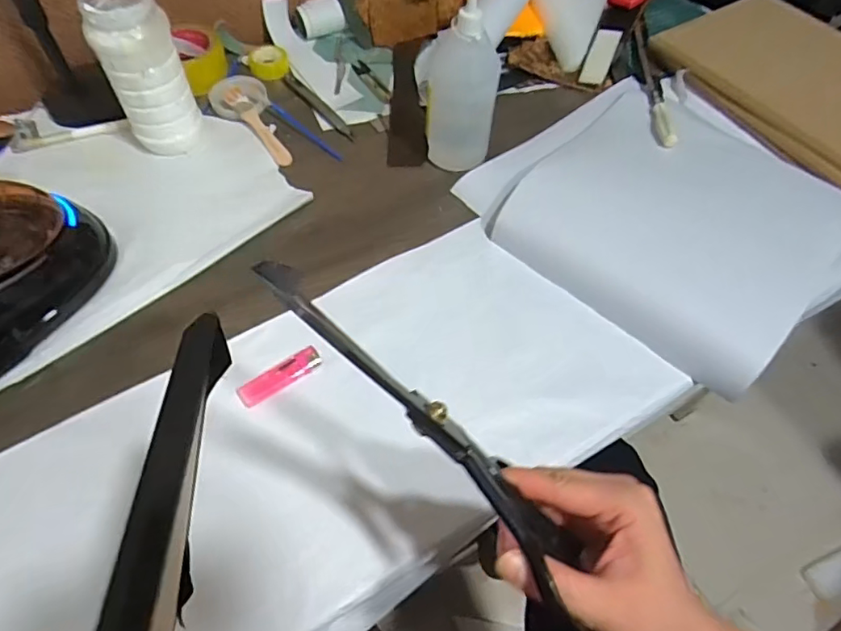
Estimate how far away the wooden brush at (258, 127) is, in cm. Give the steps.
Edges: (228, 90), (290, 166)
True size across the line of sight: about 12.1 cm
Apparent size = sqrt((290 - 228)^2 + (166 - 90)^2) = 98 px
Focal length: about 550 px
Distance = focal length * true size / apparent size = 550 * 12.1 / 98 = 67.9 cm
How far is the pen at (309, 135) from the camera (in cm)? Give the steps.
Edges: (268, 104), (341, 160)
True size across the line of sight: about 11.5 cm
Apparent size = sqrt((341 - 268)^2 + (160 - 104)^2) = 92 px
Distance = focal length * true size / apparent size = 550 * 11.5 / 92 = 68.8 cm
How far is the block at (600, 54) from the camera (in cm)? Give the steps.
Edges: (611, 29), (588, 84)
True size across the line of sight: about 8.3 cm
Apparent size = sqrt((611 - 588)^2 + (84 - 29)^2) = 60 px
Distance = focal length * true size / apparent size = 550 * 8.3 / 60 = 76.1 cm
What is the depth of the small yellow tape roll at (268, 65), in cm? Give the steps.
Edges: (247, 63), (289, 63)
True size across the line of sight: about 5.8 cm
Apparent size = 289 - 247 = 42 px
Distance = focal length * true size / apparent size = 550 * 5.8 / 42 = 76.0 cm
